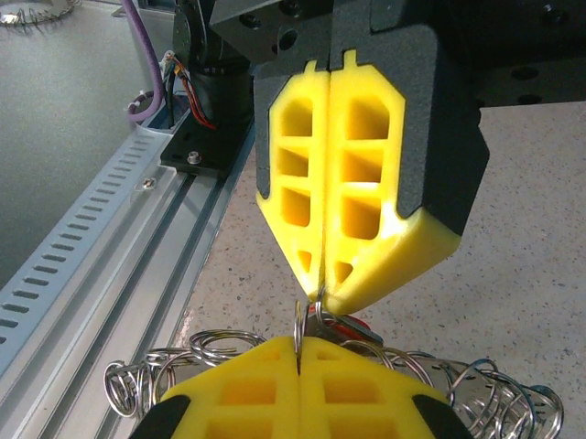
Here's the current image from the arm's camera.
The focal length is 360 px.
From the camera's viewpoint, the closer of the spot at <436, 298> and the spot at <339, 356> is the spot at <339, 356>.
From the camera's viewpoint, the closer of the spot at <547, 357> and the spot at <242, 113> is the spot at <547, 357>.
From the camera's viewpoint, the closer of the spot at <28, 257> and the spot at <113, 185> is the spot at <28, 257>.
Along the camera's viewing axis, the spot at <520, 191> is 15.0 inches out.
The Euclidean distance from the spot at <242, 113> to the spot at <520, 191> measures 12.2 inches.
